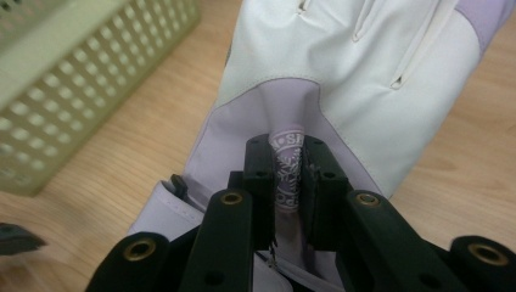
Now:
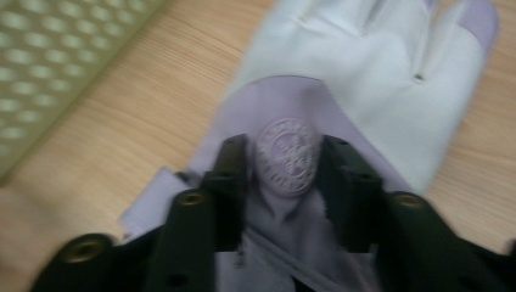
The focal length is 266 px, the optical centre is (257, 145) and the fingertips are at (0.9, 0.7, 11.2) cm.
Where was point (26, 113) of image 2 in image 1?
[60, 136]
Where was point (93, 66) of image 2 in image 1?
[113, 98]
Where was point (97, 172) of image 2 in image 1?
[118, 181]
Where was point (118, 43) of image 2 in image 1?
[133, 80]
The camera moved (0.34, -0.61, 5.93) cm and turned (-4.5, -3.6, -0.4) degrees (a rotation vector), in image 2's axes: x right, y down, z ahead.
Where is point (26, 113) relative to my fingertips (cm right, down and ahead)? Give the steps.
Same point in image 1: (60, 136)
Lens distortion: small
With the camera's turn undone = (60, 136) rotated by (4.5, 3.6, 0.4) degrees = (84, 115)
Parallax in x = 84 - 26 = 58 px
Pixels from centre = 84 - 257 = -173 px
Depth = (focal length * move right - pixels from centre * move ahead) / parallax = (266 * 0.34 - (-173) * 5.93) / 58 = (90.44 - (-1025.89)) / 58 = 1116.33 / 58 = 19.2 cm
Right of the camera ~ -16.9 cm
Down from the camera ~ -2.3 cm
Offset = (right, down, depth) - fingertips = (-16.9, -2.3, 19.2) - (0.9, 0.7, 11.2) = (-17.8, -3.0, 8.0) cm
Is that point where the fingertips would close? no
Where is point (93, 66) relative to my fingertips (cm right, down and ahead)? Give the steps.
Same point in image 1: (113, 98)
Lens distortion: small
With the camera's turn undone = (113, 98) rotated by (4.5, 3.6, 0.4) degrees = (132, 77)
Parallax in x = 132 - 93 = 39 px
Pixels from centre = 132 - 257 = -125 px
Depth = (focal length * move right - pixels from centre * move ahead) / parallax = (266 * 0.34 - (-125) * 5.93) / 39 = (90.44 - (-741.25)) / 39 = 831.69 / 39 = 21.3 cm
Right of the camera ~ -13.3 cm
Down from the camera ~ -6.4 cm
Offset = (right, down, depth) - fingertips = (-13.3, -6.4, 21.3) - (0.9, 0.7, 11.2) = (-14.2, -7.1, 10.1) cm
Is that point where the fingertips would close? no
